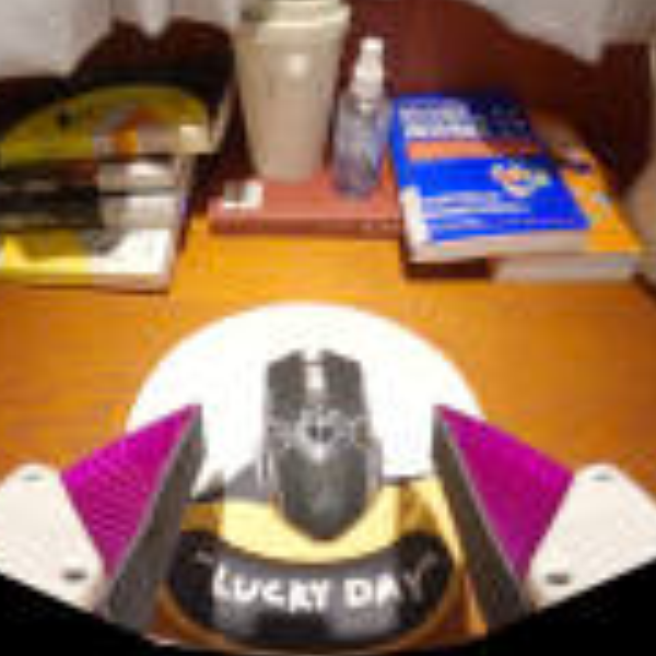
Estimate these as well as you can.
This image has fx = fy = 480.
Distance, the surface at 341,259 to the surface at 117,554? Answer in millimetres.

327

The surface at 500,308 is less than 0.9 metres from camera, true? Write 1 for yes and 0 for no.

1

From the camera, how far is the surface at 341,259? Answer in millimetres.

389

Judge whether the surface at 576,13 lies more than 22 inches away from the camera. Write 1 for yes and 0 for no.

0

